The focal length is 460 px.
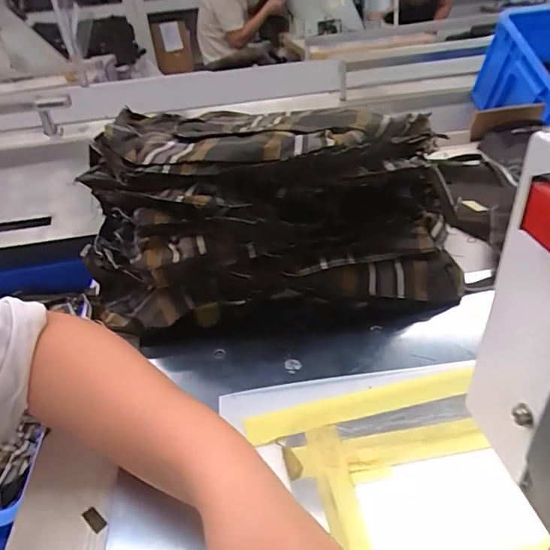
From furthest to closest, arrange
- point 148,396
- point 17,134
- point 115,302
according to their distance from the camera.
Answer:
point 17,134 → point 115,302 → point 148,396

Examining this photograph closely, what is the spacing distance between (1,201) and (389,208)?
930 millimetres

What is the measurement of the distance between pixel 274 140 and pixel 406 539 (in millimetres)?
308

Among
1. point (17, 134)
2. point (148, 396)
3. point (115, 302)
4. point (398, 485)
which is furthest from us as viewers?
point (17, 134)

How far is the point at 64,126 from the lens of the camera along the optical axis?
1.106 metres

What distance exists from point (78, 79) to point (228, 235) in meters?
1.645

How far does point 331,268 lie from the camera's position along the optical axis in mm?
430

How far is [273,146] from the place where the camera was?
0.381 metres

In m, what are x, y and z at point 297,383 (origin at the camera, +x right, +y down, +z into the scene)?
(0.018, 0.090, 0.378)

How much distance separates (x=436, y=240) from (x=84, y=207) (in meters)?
0.810

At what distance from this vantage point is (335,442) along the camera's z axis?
0.332m

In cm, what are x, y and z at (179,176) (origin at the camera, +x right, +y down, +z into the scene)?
(-8.3, -8.6, 39.7)

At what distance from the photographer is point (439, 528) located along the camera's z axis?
28.1 centimetres

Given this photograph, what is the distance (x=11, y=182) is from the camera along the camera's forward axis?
103.3 cm

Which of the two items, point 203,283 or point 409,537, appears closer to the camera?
point 409,537

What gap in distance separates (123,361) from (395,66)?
43.84 inches

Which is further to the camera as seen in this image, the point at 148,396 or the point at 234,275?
the point at 234,275

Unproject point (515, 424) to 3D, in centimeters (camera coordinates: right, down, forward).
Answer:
(8.8, 5.4, 16.6)

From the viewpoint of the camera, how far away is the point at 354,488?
12.07 inches

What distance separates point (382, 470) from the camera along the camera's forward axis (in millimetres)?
315

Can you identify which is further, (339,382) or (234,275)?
(234,275)

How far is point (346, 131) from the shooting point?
38.7cm

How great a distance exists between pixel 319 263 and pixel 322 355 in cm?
8.4
